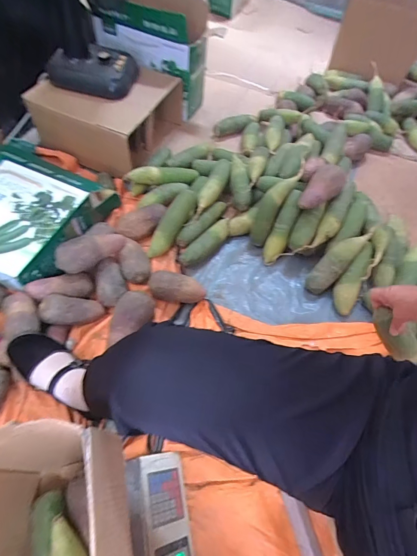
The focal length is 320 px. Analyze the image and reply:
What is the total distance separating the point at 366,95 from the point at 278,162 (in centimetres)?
73.7

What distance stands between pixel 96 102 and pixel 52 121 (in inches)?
5.62

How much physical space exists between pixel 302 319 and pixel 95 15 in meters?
1.18

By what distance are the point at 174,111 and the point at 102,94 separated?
275 mm

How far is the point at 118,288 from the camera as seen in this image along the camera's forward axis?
76.7 cm

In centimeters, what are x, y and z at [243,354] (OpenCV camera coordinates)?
(3.7, 8.1, 33.6)

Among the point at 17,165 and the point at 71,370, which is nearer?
the point at 71,370

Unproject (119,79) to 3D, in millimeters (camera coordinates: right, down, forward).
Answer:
(-271, -604, 969)

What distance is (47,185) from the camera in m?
0.80

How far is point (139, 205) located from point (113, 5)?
56.7cm

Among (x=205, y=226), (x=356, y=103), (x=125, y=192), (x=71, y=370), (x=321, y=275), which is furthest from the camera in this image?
(x=356, y=103)

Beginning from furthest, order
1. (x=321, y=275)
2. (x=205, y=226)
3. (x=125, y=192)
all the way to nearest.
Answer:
1. (x=125, y=192)
2. (x=205, y=226)
3. (x=321, y=275)

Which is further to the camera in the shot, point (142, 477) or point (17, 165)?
point (17, 165)

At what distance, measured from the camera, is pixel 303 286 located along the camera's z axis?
862mm

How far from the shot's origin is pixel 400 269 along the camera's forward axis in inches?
32.34

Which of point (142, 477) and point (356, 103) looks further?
point (356, 103)

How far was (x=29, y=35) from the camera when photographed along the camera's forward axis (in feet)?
3.11

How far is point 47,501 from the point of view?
1.499 feet

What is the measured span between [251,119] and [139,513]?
1.22 metres

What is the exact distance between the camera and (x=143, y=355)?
31.6 cm

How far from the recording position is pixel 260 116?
1.21 meters

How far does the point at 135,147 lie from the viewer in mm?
1054

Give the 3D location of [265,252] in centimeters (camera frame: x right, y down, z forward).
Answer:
(15.8, -7.1, 88.1)
